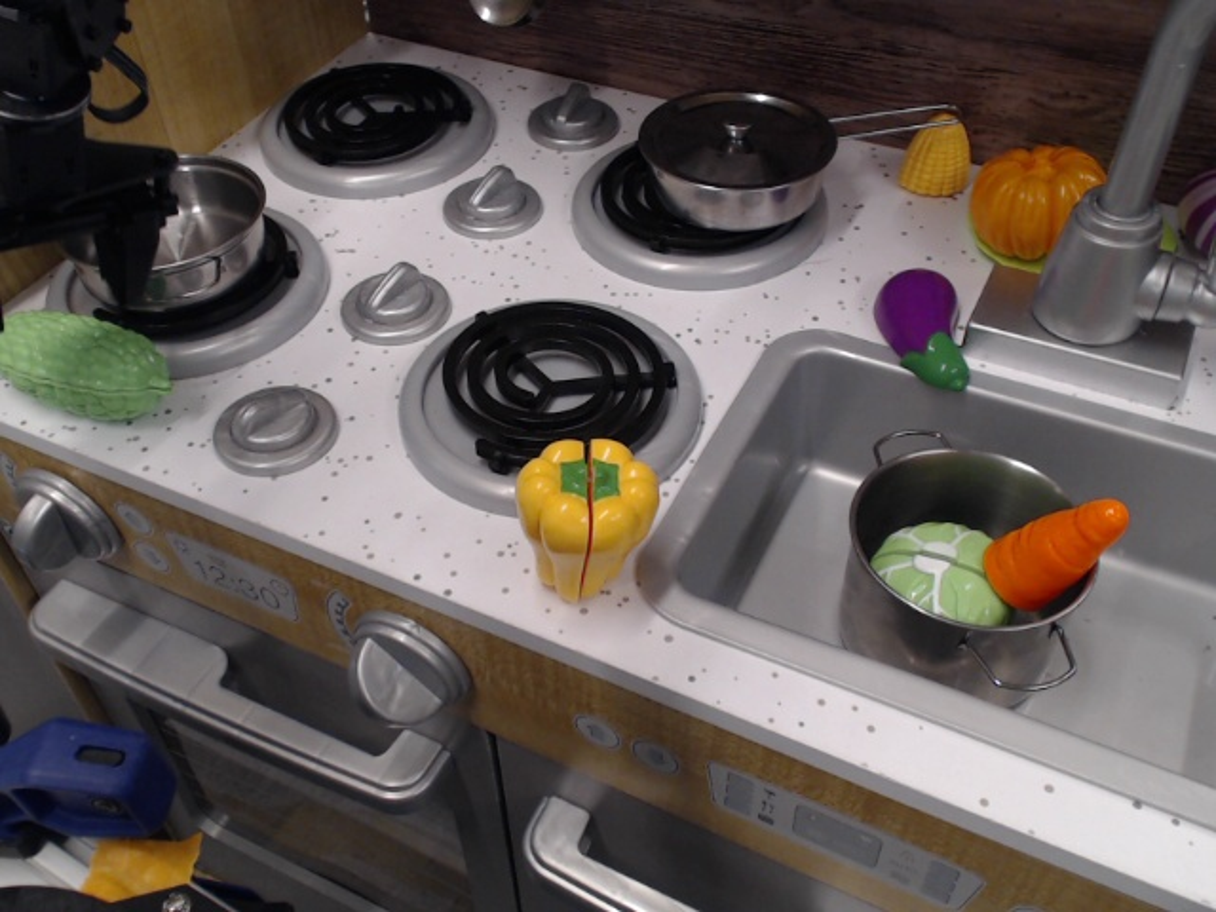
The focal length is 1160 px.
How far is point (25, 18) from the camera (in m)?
0.347
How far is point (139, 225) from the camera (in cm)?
43.8
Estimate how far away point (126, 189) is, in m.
0.437
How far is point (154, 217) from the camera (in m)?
0.440
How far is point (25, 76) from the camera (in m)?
0.364
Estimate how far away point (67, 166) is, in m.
0.402
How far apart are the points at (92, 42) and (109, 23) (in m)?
0.013
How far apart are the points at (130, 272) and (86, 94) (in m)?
0.089
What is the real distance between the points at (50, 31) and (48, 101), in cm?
2.6
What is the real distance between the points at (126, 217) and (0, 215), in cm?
4.2
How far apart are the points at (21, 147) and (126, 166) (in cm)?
4.7
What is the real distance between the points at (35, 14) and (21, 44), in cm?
1.3
